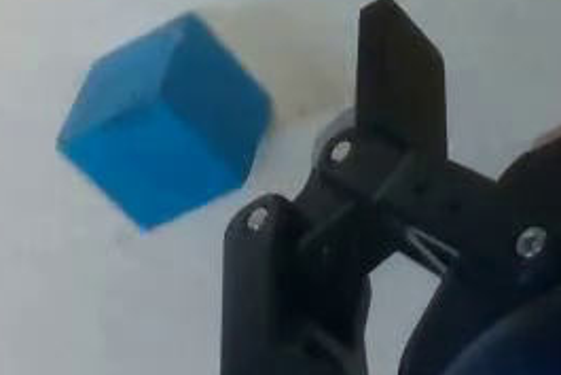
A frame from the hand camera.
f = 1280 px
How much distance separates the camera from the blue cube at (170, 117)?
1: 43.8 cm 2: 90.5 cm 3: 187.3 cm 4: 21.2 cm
1
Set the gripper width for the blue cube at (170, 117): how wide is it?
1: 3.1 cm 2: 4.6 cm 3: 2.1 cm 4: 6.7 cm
4
